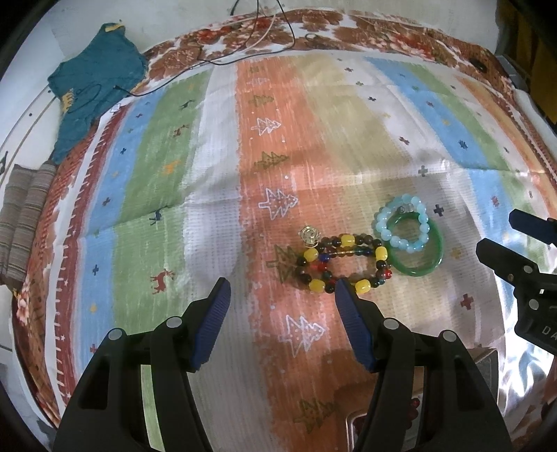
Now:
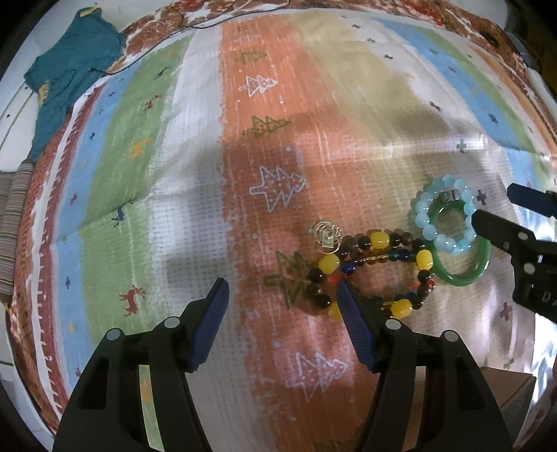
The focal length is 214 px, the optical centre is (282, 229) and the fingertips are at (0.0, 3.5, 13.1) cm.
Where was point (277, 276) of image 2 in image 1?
[275, 261]
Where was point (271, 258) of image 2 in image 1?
[271, 249]
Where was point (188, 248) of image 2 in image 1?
[213, 242]
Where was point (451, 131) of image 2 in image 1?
[413, 160]
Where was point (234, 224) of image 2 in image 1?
[247, 226]
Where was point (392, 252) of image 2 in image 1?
[357, 249]
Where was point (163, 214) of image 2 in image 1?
[195, 217]
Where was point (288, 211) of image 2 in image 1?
[284, 220]
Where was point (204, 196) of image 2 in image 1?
[226, 207]
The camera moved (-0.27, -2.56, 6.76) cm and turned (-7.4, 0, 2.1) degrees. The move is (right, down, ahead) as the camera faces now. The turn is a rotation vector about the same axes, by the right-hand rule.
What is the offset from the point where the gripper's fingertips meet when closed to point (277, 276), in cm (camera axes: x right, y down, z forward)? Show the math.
Match in image 1: (275, 261)
Lens distortion: small
Corrected for the turn = (275, 261) rotated by (7.4, 0, -2.1) degrees = (276, 233)
Disparity in y = 233 − 276 = -43 px
Pixels from centre = 233 − 229 = 4 px
Depth = (focal length × move down − pixels from centre × move ahead) ÷ disparity = (214 × (-2.56) − 4 × 6.76) ÷ (-43) = (-547.84 − 27.04) ÷ (-43) = -574.88 ÷ (-43) = 13.4 cm
Right of the camera = (x − centre x) × depth ÷ focal length = (277 − 282) × 13.4 ÷ 214 = -0.3 cm
Down from the camera = (y − centre y) × depth ÷ focal length = (276 − 229) × 13.4 ÷ 214 = 2.9 cm
Offset = (right, down, depth) − fingertips = (-0.3, 2.9, 13.4) − (0.0, 3.5, 13.1) = (-0.3, -0.6, 0.3) cm
Would the fingertips close on that exact spot? yes
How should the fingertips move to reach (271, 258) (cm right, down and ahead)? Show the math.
Match in image 1: (271, 249)
Lens distortion: small
Corrected for the turn = (271, 249) rotated by (7.4, 0, -2.1) degrees = (271, 222)
Disparity in y = 222 − 258 = -36 px
Pixels from centre = 222 − 229 = -7 px
Depth = (focal length × move down − pixels from centre × move ahead) ÷ disparity = (214 × (-2.56) − (-7) × 6.76) ÷ (-36) = (-547.84 − (-47.32)) ÷ (-36) = -500.52 ÷ (-36) = 13.9 cm
Right of the camera = (x − centre x) × depth ÷ focal length = (271 − 282) × 13.9 ÷ 214 = -0.7 cm
Down from the camera = (y − centre y) × depth ÷ focal length = (258 − 229) × 13.9 ÷ 214 = 1.9 cm
Offset = (right, down, depth) − fingertips = (-0.7, 1.9, 13.9) − (0.0, 3.5, 13.1) = (-0.7, -1.6, 0.8) cm
Would the fingertips close on that exact spot? maybe
